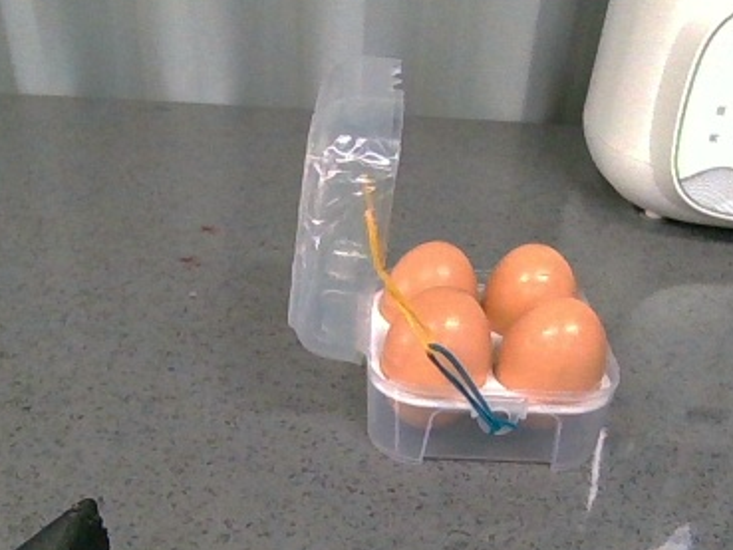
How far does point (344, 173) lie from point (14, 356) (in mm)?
197

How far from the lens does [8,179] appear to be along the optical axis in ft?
1.867

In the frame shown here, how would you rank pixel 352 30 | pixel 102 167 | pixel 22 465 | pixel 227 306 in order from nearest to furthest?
1. pixel 22 465
2. pixel 227 306
3. pixel 102 167
4. pixel 352 30

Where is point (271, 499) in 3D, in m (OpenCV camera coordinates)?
(-0.035, 0.083, 0.286)

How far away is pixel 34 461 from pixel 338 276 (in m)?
0.139

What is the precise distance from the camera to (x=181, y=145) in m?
0.661

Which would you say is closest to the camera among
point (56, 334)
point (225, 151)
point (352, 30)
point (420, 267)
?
point (420, 267)

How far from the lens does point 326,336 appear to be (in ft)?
0.955

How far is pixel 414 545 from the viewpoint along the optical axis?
26.9cm

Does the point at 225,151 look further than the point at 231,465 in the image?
Yes

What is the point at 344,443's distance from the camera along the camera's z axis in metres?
0.319

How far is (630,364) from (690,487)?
91 millimetres

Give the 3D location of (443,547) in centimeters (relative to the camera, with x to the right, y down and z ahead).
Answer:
(2.7, 9.5, 26.9)

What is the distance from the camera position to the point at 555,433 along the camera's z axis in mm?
304

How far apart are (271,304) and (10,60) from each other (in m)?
0.494

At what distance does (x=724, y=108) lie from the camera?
1.582 feet

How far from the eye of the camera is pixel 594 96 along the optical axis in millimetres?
595

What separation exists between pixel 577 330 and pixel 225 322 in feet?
0.597

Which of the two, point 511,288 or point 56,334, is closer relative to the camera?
point 511,288

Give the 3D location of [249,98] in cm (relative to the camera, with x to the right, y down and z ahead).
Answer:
(-11.1, -16.6, 77.4)

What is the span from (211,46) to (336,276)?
1.743 feet

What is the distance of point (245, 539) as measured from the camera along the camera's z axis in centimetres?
26.8

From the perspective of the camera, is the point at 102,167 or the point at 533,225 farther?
the point at 102,167
